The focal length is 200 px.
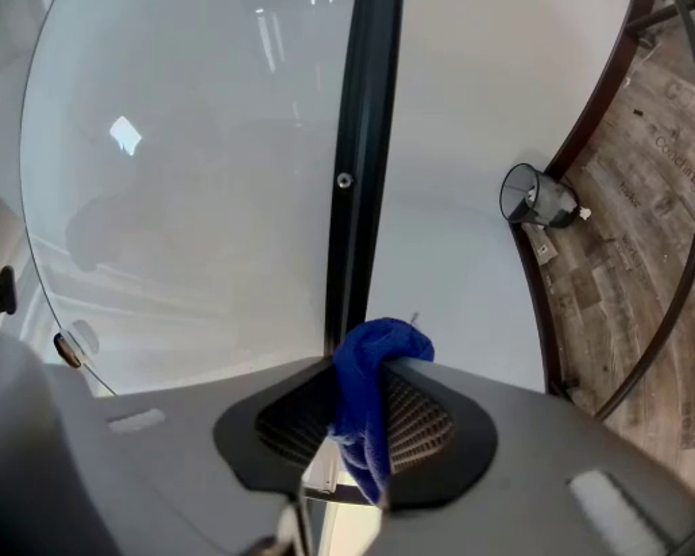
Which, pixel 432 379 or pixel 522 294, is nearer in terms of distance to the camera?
pixel 432 379

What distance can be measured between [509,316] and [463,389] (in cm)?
81.9

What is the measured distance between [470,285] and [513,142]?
0.551 m

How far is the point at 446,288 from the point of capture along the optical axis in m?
0.689

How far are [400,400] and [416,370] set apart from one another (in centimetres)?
1.6

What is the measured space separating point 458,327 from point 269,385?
72.2 centimetres

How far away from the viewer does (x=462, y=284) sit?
27.20 inches

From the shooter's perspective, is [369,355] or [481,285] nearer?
[369,355]

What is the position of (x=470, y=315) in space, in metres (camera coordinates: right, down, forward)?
(0.435, 0.140, 0.660)

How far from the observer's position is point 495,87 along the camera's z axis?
1.210 feet

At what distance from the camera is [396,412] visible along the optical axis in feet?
0.297

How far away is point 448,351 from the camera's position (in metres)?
0.633

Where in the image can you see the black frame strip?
(365,112)

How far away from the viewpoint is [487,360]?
613 mm

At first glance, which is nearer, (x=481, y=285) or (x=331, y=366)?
(x=331, y=366)

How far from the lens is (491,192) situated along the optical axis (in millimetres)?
694

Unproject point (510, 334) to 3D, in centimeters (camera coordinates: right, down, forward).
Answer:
(60.1, 22.3, 62.9)

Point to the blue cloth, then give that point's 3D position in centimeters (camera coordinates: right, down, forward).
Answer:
(371, 387), at (1.2, 5.8, 10.2)

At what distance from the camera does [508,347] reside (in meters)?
0.617
